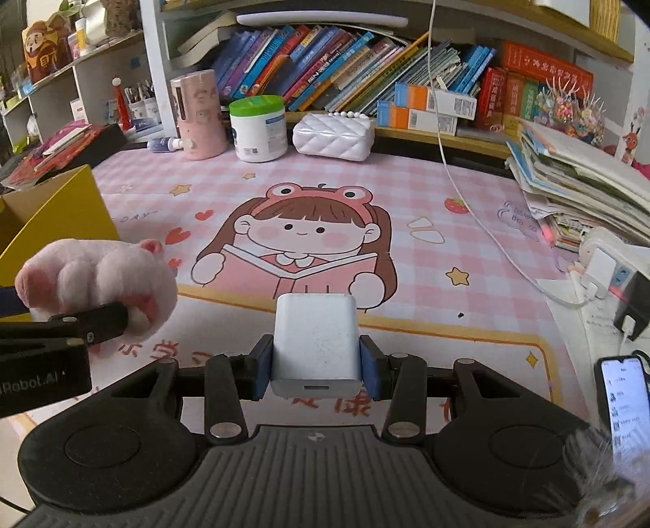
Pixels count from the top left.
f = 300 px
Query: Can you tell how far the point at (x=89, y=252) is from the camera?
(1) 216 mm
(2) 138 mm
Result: 2
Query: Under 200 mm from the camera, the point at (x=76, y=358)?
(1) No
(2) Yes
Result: 2
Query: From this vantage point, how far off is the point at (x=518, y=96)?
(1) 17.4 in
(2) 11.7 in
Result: 1
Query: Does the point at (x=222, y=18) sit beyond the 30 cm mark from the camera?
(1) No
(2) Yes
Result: 2
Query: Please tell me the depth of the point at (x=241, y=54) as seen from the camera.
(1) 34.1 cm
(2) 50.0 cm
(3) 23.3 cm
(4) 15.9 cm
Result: 2
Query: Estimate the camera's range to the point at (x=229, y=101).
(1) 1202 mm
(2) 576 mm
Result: 2
